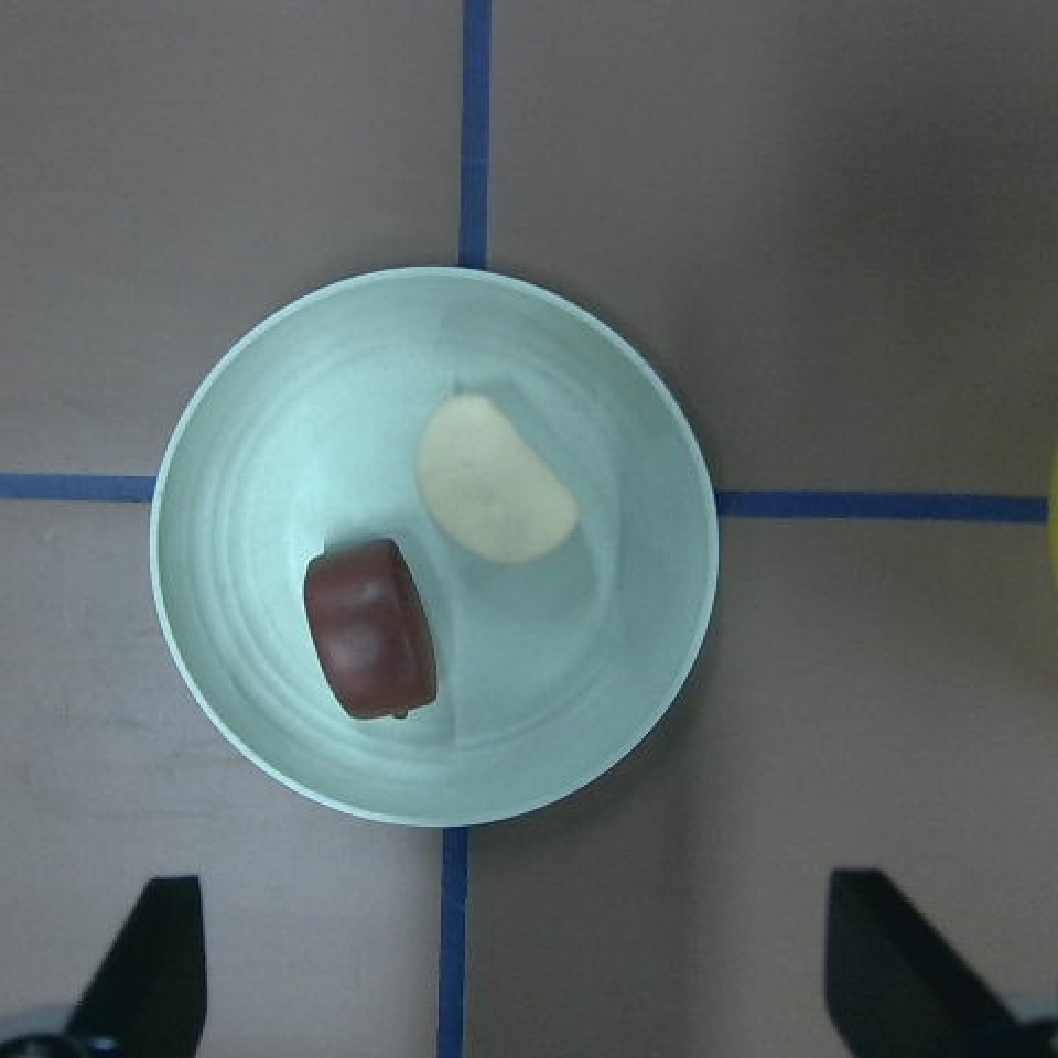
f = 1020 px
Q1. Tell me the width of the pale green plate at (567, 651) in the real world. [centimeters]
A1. 20.0 centimeters.

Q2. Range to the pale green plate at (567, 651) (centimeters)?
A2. 38.5 centimeters.

